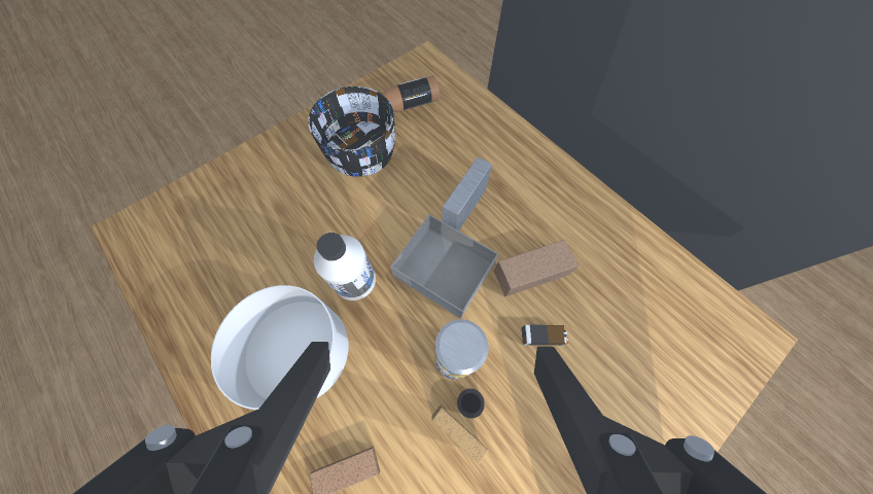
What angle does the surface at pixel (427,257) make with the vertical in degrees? 90
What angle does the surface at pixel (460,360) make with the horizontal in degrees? 0
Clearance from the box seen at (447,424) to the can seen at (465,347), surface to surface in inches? 1.3
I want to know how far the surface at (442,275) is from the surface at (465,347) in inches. 7.1
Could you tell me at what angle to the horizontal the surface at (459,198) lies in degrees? 1
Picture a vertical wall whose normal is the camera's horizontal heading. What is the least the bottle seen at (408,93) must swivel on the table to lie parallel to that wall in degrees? 21
